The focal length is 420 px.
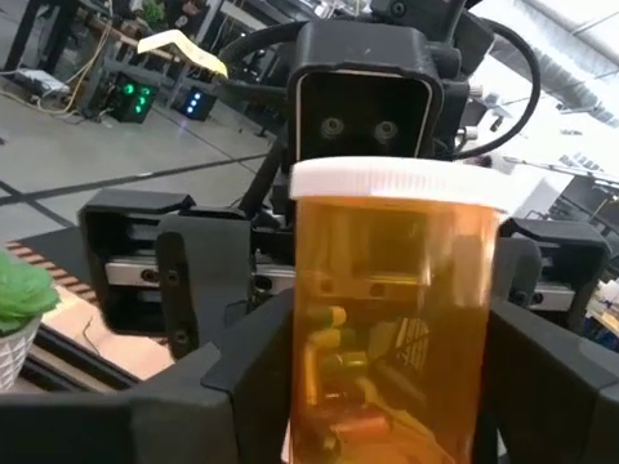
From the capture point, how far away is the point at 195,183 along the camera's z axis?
156.42 inches

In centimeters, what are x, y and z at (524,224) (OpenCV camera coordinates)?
(7.5, -0.2, 13.9)

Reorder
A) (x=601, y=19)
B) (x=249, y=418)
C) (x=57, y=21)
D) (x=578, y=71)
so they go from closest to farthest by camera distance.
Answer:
(x=249, y=418), (x=601, y=19), (x=578, y=71), (x=57, y=21)

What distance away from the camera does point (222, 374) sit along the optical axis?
0.212 feet

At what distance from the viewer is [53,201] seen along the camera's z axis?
2542 millimetres

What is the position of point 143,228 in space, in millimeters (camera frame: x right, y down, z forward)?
(-59, -1, 154)

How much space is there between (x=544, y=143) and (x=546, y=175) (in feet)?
1.374

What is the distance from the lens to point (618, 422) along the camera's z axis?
5.0 centimetres

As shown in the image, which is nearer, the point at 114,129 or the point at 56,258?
the point at 56,258

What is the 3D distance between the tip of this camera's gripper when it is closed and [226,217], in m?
0.063

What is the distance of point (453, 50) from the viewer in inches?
7.38

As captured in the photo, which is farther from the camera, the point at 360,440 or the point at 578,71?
the point at 578,71

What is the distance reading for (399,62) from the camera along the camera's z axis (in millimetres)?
134

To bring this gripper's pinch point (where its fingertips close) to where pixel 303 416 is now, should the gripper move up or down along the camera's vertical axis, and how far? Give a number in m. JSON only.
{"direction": "down", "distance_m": 0.017}

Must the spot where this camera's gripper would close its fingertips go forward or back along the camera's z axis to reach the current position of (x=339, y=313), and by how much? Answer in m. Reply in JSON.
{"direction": "back", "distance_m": 0.028}

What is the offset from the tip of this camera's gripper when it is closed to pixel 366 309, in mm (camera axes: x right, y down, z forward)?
(-9, -5, -29)

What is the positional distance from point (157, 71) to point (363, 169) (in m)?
5.380

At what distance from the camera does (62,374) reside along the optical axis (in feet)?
1.841

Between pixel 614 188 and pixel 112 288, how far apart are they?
5.063 meters

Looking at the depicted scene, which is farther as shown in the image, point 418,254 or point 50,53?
point 50,53

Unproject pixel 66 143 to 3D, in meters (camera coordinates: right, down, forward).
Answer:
(-1.830, -0.668, 3.324)

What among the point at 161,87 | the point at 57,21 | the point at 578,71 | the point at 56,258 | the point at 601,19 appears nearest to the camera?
the point at 56,258

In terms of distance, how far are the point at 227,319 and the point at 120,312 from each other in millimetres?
62

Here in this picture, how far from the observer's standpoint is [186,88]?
17.683 ft

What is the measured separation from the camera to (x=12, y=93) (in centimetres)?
359.4

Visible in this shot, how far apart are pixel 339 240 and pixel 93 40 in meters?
4.608

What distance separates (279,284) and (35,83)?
438.9 cm
